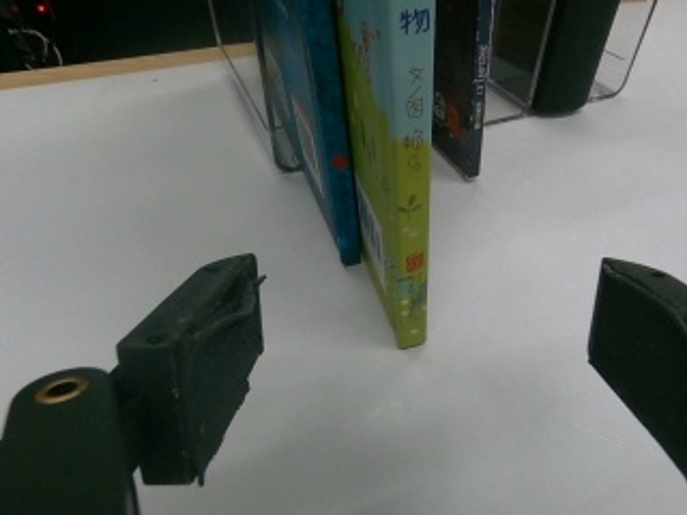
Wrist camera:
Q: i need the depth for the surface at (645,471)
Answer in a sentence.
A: From where the picture was taken, the surface at (645,471) is about 130 mm away.
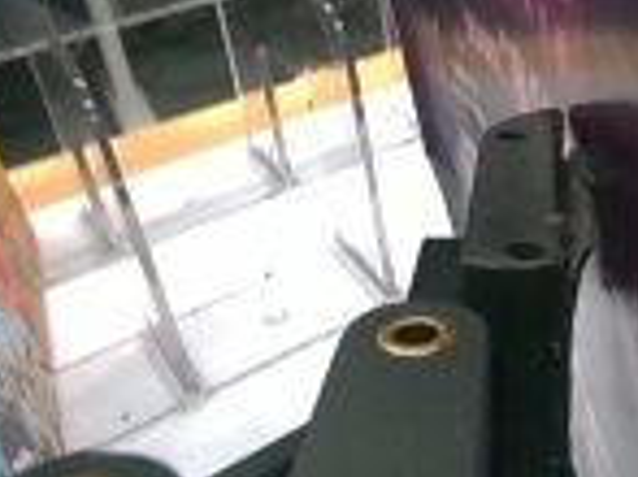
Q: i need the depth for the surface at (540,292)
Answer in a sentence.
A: From where the picture was taken, the surface at (540,292) is about 77 mm away.
